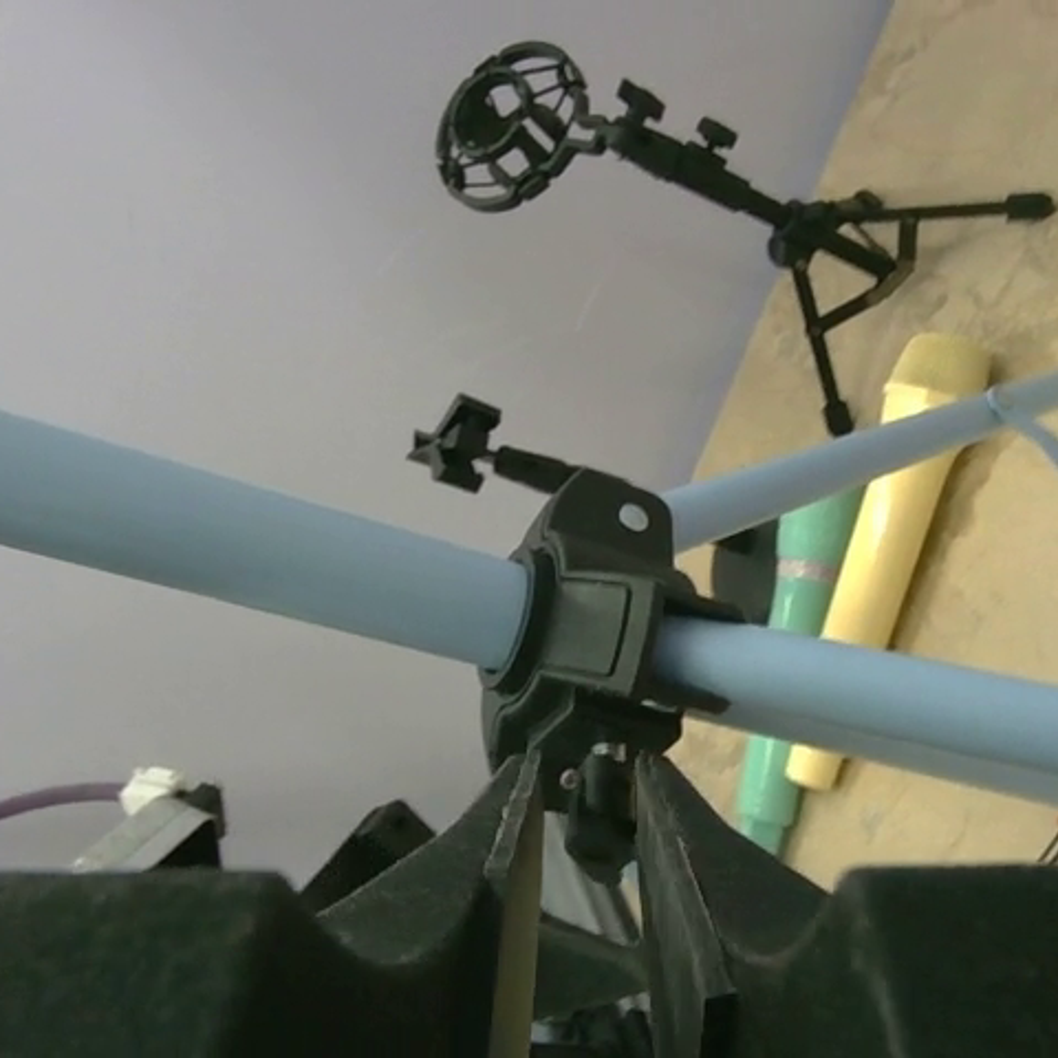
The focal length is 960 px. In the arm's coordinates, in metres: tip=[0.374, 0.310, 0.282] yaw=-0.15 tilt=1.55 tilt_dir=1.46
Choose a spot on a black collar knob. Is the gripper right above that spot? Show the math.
Black collar knob: pixel (602, 783)
Spot straight below the gripper: right of the image
Offset right in the image ≈ -0.004 m
Offset up in the image ≈ 0.001 m
Image right, in the arm's axes = (cos(yaw), sin(yaw)) = (cos(-0.15), sin(-0.15)) = (0.989, -0.149)
Image up, in the arm's axes = (-sin(yaw), cos(yaw)) = (0.149, 0.989)
Move = offset right * image right + offset up * image up = -0.004 * (0.989, -0.149) + 0.001 * (0.149, 0.989) = (-0.004, 0.002) m
Goal = tip + move = (0.374, 0.310) + (-0.004, 0.002) = (0.370, 0.312) m
Distance to move = sqrt((-0.004)^2 + 0.002^2) = 0.004 m
Lined up (within 0.02 m)? 0.004 < 0.02, so yes
